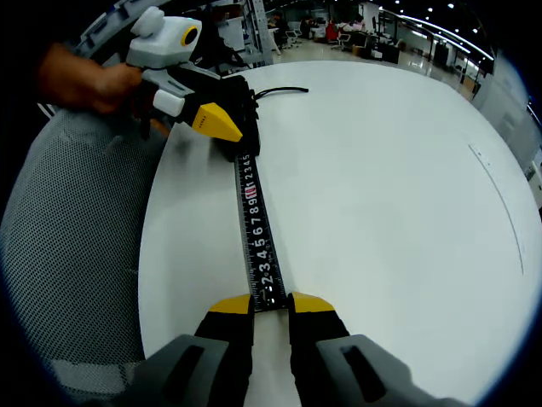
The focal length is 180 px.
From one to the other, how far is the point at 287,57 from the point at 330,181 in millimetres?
3814

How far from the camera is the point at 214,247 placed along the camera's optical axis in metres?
0.155

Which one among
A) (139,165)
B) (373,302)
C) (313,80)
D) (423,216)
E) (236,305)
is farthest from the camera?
(313,80)

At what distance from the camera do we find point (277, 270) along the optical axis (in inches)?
4.78

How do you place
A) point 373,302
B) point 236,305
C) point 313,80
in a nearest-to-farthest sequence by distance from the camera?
1. point 236,305
2. point 373,302
3. point 313,80

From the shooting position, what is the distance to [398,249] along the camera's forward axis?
0.418ft

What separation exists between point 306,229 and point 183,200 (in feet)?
0.452

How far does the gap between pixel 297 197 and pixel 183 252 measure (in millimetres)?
123

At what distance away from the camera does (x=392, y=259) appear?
124 millimetres

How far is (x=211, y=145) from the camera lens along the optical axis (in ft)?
0.769

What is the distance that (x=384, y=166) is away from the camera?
0.176m

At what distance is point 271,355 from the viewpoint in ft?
0.329

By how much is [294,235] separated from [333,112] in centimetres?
20.7

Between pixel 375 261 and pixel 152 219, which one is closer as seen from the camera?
pixel 375 261

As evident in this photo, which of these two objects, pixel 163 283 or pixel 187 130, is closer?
pixel 163 283

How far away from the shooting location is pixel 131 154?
0.213m

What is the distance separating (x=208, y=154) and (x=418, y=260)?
10.57 inches

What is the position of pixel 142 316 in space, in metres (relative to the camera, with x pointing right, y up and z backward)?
(-0.133, -0.115, -0.122)

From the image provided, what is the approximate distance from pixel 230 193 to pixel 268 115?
0.148 m

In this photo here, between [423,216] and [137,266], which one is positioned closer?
[423,216]

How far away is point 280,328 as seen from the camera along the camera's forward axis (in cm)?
11.2

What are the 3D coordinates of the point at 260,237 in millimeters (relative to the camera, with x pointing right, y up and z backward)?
(-8, -27, -140)

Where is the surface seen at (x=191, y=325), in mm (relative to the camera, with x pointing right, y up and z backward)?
(-69, -104, -118)
